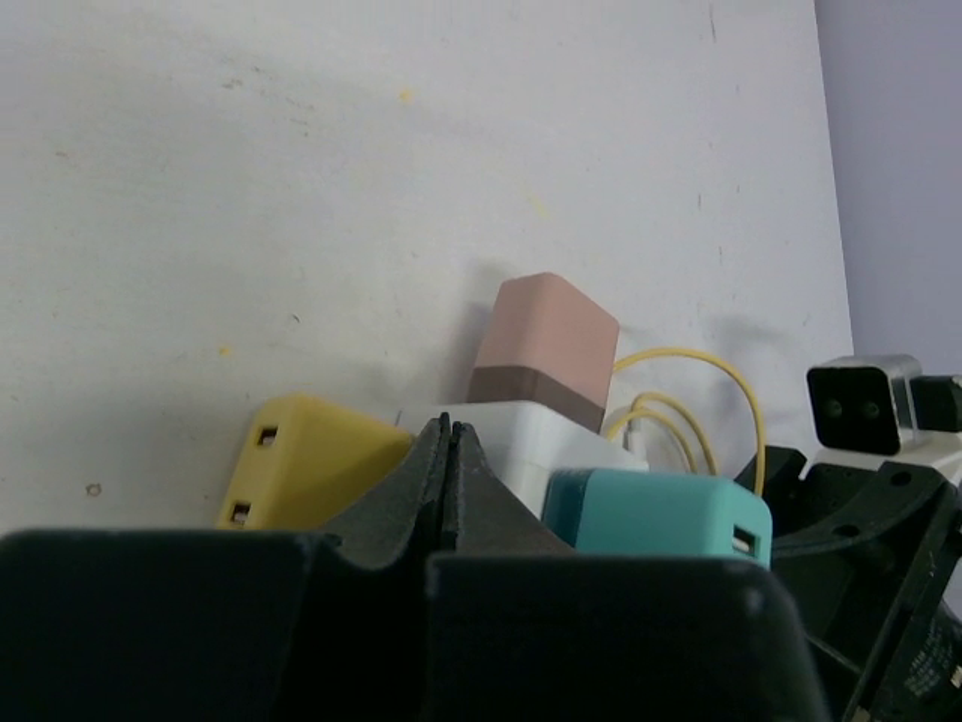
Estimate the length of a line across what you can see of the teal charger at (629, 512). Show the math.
True span ≈ 5.0 cm
Edges: (545, 506), (771, 523)
Span in pixels = √((771 − 545)² + (523 − 506)²) = 227 px
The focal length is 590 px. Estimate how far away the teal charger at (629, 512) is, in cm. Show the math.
Distance = focal length × true span ÷ span in pixels = 590 × 5.0 ÷ 227 = 13.0 cm
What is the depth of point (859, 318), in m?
0.610
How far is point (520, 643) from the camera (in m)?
0.030
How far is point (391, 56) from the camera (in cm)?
19.9
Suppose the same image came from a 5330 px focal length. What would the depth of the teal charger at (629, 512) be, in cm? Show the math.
Distance = focal length × true span ÷ span in pixels = 5330 × 5.0 ÷ 227 = 117.4 cm
